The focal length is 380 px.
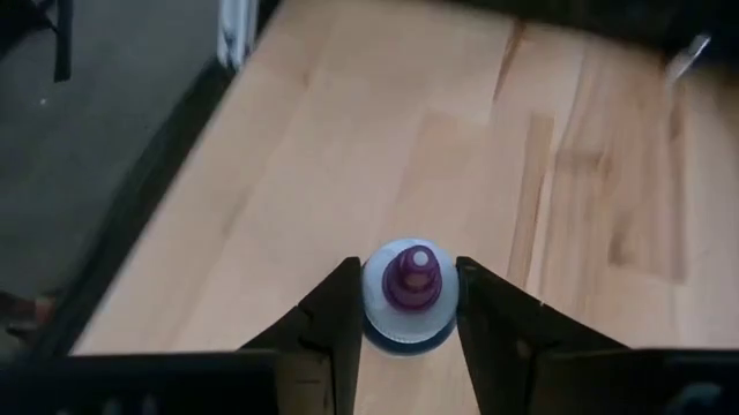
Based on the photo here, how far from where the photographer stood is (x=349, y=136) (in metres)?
0.256

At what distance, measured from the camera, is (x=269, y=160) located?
248 millimetres

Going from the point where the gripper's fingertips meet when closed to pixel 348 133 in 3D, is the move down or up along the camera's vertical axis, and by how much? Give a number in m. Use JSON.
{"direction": "up", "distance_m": 0.070}

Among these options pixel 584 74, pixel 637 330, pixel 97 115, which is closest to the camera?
pixel 637 330

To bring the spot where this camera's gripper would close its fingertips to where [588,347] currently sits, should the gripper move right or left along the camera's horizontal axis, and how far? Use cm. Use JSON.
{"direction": "right", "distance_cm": 2.3}

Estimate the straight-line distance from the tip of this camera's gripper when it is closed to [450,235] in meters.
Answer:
0.123

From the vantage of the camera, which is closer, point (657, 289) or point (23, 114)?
point (657, 289)

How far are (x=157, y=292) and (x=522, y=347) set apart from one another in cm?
21.2

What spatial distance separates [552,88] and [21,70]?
1866mm

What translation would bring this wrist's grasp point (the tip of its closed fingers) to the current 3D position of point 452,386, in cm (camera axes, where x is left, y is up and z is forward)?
(-3.1, -7.4, 8.4)

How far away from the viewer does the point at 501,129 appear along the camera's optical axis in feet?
0.845

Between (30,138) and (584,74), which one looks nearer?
(584,74)

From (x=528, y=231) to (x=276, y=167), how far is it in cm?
16.4

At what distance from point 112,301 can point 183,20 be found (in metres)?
1.626

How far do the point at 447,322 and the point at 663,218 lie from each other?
210 mm

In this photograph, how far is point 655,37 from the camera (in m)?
0.279

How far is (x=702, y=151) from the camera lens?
0.820 feet

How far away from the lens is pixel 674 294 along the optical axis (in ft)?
0.695

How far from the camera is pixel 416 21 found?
0.986 feet

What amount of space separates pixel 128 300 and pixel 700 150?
37.4cm

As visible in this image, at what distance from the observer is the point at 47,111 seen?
1.305 metres

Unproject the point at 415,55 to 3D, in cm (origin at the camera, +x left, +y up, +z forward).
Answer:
(-3.3, 11.7, 28.6)

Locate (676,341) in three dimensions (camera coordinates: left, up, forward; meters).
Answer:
(-0.166, -0.073, 0.202)

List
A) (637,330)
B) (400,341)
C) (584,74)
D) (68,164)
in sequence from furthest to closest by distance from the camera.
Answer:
1. (68,164)
2. (584,74)
3. (637,330)
4. (400,341)

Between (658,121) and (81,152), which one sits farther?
(81,152)

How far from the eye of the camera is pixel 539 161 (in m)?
0.247

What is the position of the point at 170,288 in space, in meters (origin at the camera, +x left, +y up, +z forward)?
(0.116, -0.046, 0.214)
